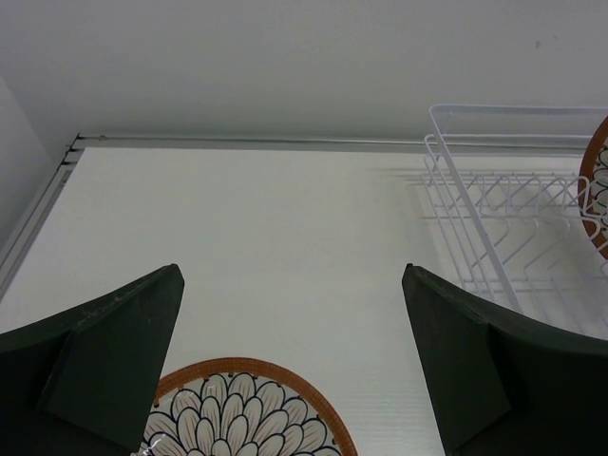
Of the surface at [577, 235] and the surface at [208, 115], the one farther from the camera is the surface at [208, 115].
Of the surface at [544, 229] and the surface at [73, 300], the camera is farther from the surface at [544, 229].
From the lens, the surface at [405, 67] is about 53.8 cm away.
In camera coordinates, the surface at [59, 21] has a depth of 47.1 cm.
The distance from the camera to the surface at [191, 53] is 50.9 cm.
